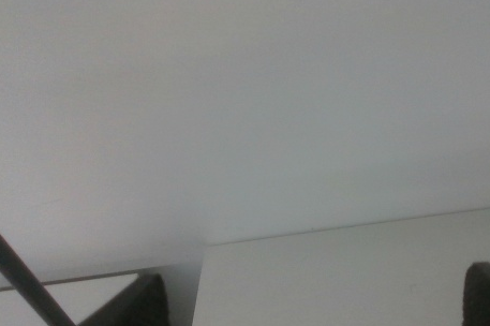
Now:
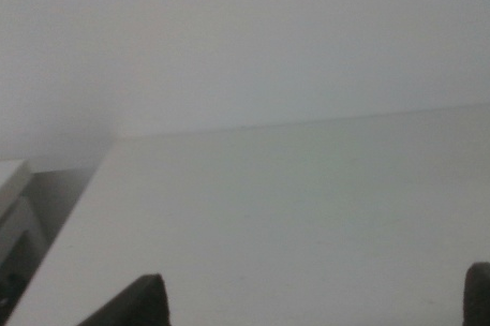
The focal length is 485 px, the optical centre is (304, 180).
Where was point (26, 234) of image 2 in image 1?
out of view
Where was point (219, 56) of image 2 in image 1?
[295, 184]
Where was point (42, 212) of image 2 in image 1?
hidden
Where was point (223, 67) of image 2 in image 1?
[299, 191]
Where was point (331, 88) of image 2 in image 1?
[398, 199]
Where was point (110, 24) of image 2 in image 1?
[200, 170]
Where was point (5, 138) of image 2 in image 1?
[119, 251]
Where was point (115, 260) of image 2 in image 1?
out of view
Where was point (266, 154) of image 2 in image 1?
[344, 273]
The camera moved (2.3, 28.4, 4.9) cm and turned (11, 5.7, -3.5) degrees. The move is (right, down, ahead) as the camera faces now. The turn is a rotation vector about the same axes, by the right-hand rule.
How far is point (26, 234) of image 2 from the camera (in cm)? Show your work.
In image 1: out of view, so can't triangulate
Depth ≈ 60.7 cm
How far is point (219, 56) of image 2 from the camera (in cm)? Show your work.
In image 1: (295, 184)
Lens distortion: small
With the camera's turn undone = (295, 184) rotated by (-11, -5.7, 3.5) degrees = (243, 277)
Disparity in y = 277 - 56 = 221 px
Pixels from centre = 277 - 180 = 97 px
Depth = (focal length * move down - pixels from centre * move ahead) / disparity = (485 * 28.4 - 97 * 4.9) / 221 = (13774 - 475.3) / 221 = 13298.7 / 221 = 60.2 cm
